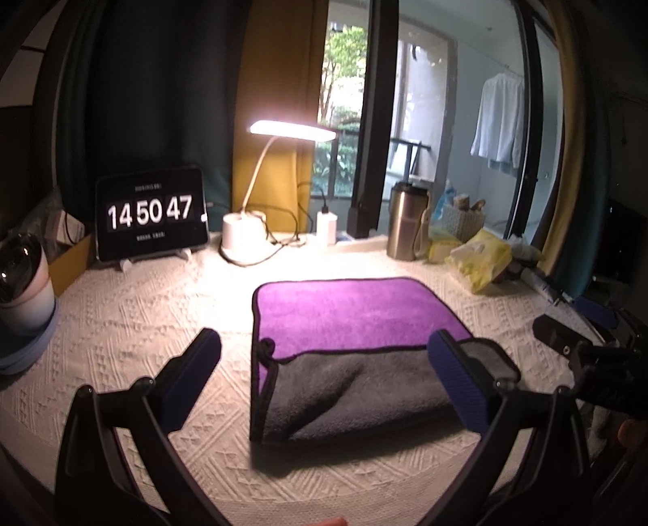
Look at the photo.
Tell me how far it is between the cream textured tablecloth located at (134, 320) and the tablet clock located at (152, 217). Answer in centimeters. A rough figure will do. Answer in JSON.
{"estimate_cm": 24}
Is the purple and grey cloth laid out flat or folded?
It is partly folded, with the grey side turned over the purple side.
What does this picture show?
A two-jawed gripper faces a cloth on a table by a window, with a lamp, a digital clock display and a metal tumbler behind it.
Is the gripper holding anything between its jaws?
No, its jaws are open and nothing is gripped between them.
